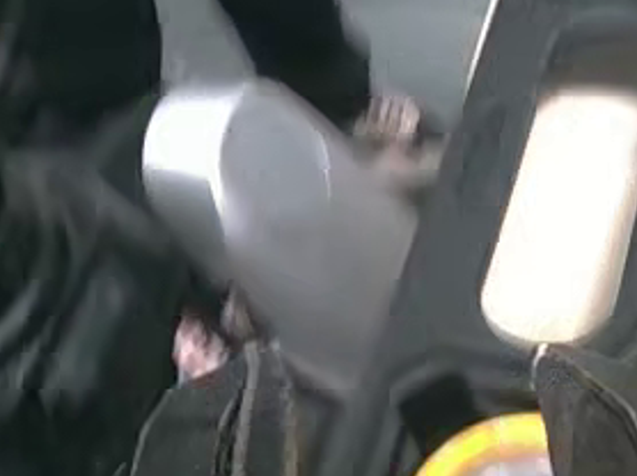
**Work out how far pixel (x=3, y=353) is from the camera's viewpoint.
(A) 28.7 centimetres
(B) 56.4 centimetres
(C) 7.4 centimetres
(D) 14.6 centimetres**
A

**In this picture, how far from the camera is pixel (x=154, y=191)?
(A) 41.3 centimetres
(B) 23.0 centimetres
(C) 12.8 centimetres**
A

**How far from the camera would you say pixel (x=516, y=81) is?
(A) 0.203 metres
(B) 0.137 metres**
A

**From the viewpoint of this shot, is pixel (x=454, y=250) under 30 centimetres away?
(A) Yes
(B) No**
A

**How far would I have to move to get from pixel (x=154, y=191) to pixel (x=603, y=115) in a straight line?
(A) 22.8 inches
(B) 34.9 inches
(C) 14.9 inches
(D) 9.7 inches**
D

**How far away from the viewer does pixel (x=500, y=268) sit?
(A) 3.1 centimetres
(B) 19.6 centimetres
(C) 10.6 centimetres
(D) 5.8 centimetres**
B

